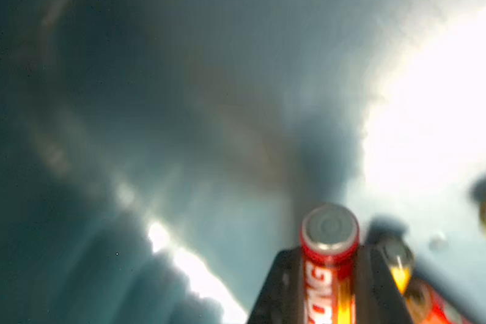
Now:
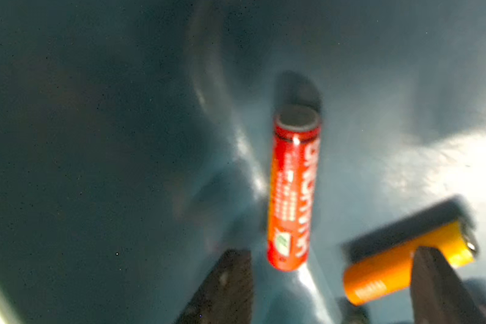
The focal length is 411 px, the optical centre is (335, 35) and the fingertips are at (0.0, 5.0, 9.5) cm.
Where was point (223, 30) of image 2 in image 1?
[61, 74]
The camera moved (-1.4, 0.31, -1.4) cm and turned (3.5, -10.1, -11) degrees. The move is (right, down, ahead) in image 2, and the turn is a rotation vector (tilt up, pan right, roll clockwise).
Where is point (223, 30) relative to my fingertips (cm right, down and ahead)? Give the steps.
In image 1: (61, 74)
Lens distortion: small
With the camera's turn undone = (61, 74) rotated by (-3.5, 10.1, 11) degrees = (150, 53)
Parallax in x = 150 - 223 = -73 px
Pixels from centre = 150 - 335 = -185 px
Depth = (focal length * move right - pixels from centre * move ahead) / parallax = (411 * (-1.4) - (-185) * (-1.4)) / (-73) = (-575.4 - 259) / (-73) = -834.4 / (-73) = 11.4 cm
Right of the camera = (x - centre x) * depth / focal length = (223 - 335) * 11.4 / 411 = -3.1 cm
Down from the camera = (y - centre y) * depth / focal length = (30 - 35) * 11.4 / 411 = -0.1 cm
Offset = (right, down, depth) - fingertips = (-3.1, -0.1, 11.4) - (0.0, 5.0, 9.5) = (-3.1, -5.1, 1.9) cm
Is that point where the fingertips would close? no
